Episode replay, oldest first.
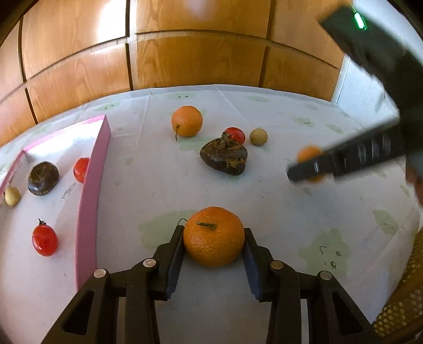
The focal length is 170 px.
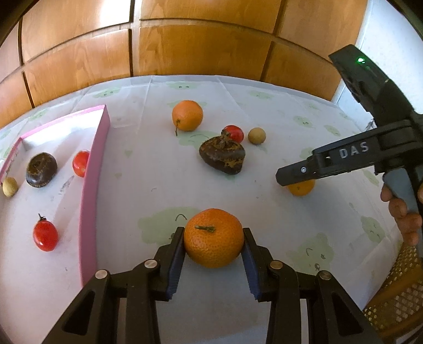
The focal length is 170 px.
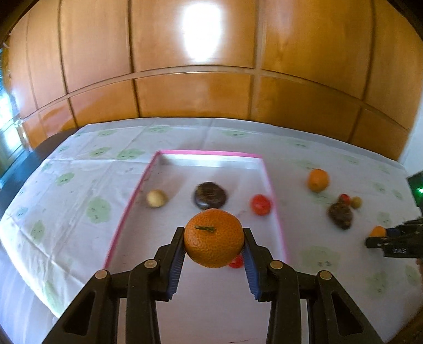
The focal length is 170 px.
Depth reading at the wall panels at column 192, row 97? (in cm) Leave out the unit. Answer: 49.1
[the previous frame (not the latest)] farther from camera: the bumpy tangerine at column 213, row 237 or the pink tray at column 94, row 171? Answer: pink tray
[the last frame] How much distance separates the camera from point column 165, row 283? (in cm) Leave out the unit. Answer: 6.2
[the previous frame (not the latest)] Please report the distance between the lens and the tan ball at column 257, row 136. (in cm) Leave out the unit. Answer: 22.1
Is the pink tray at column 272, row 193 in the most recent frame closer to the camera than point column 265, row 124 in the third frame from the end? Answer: Yes.
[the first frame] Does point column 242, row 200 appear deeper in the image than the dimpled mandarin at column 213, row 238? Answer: Yes.
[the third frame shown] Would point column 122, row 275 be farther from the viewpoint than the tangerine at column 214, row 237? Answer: No.
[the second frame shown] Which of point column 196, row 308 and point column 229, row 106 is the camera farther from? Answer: point column 229, row 106
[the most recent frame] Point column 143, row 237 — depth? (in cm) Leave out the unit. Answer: 19.3
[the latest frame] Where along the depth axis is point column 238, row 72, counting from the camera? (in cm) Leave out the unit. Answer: 42.8
